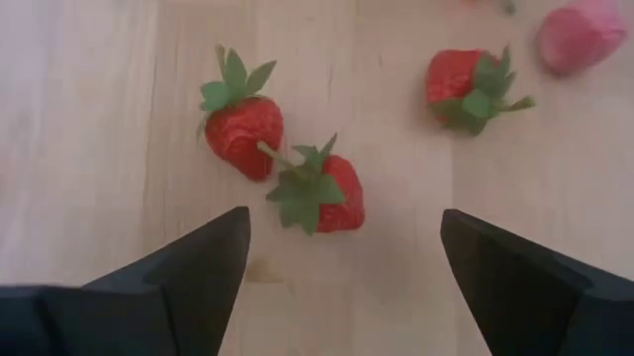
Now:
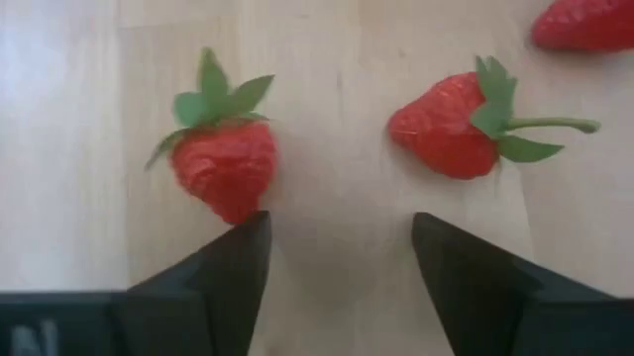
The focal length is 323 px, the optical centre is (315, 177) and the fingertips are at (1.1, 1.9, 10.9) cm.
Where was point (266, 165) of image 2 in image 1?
[277, 130]
